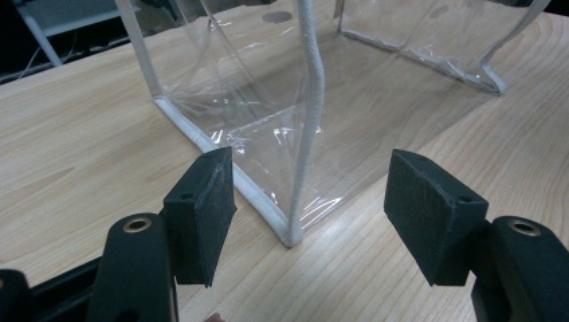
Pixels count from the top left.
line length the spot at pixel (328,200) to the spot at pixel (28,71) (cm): 202
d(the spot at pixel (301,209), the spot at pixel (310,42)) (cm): 11
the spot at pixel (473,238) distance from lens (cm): 7
